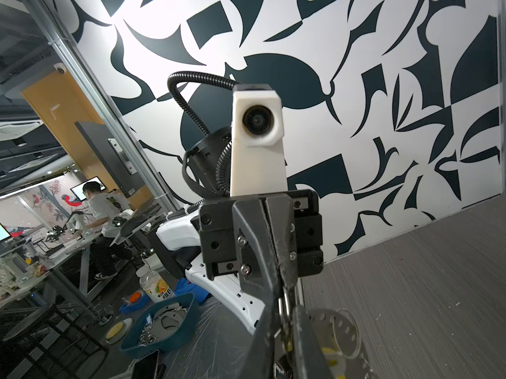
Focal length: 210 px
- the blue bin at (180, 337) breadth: 0.254 m
